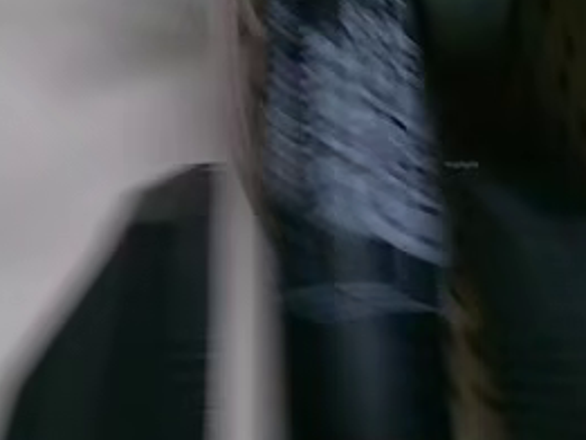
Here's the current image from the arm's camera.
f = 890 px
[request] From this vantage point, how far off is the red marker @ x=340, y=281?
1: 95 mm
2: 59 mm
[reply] 1
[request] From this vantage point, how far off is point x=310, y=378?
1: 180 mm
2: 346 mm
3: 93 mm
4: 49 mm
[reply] 3
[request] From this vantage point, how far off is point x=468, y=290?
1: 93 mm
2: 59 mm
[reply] 1
